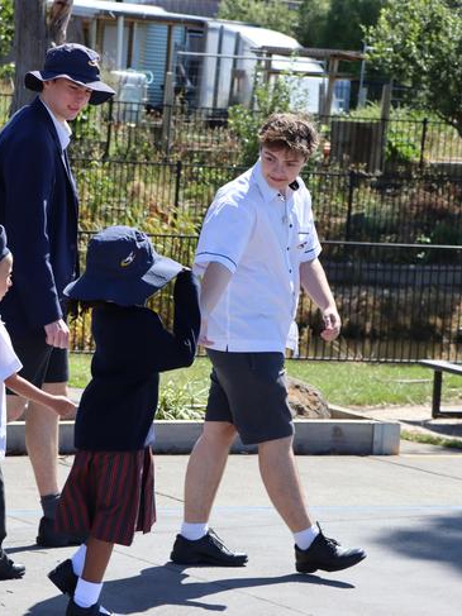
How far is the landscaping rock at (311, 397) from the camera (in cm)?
1483.3
